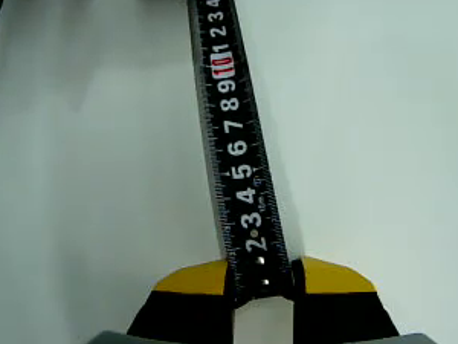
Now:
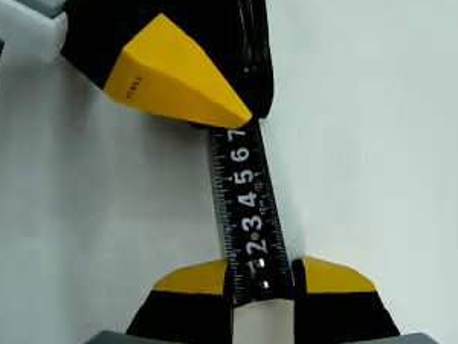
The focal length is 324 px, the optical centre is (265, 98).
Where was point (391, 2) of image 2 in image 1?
out of view
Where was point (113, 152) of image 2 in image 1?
[111, 34]
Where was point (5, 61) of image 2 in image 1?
out of view
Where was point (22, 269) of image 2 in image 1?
[17, 154]
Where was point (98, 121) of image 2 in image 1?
[98, 14]
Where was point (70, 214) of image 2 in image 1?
[68, 91]
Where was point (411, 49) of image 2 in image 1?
out of view
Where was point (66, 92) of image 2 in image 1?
out of view
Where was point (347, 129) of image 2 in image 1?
[311, 1]
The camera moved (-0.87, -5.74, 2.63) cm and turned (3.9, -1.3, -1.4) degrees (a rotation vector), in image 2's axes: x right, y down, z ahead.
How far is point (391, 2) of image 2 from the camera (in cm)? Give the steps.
In image 1: out of view, so can't triangulate
Depth by eye ≈ 18.6 cm
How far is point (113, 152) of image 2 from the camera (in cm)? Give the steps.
In image 1: (111, 34)
Lens distortion: too large to triangulate
Depth by eye ≈ 15.8 cm
